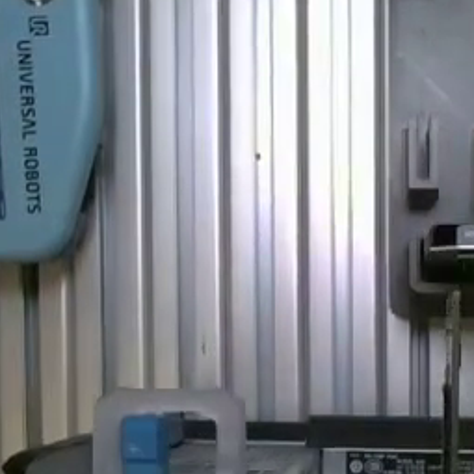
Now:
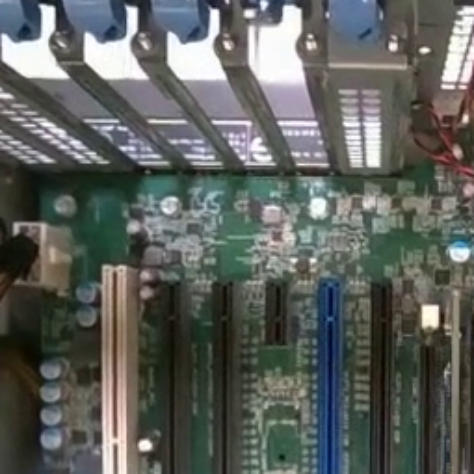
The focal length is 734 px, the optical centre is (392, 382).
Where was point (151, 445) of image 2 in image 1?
out of view
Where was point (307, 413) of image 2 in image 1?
out of view
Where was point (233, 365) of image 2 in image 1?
out of view
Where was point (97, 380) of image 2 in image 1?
out of view
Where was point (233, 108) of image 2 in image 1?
out of view
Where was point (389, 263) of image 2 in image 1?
out of view
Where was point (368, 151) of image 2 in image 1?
out of view
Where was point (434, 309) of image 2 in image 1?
out of view
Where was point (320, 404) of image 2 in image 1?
out of view
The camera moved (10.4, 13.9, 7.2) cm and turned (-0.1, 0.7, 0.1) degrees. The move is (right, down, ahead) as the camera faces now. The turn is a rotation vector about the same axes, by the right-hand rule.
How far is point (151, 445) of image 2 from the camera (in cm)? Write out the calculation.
Same point in image 1: out of view, so can't triangulate
Depth ≈ 28.2 cm
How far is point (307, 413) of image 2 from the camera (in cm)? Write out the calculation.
Same point in image 1: out of view, so can't triangulate
Depth ≈ 29.5 cm
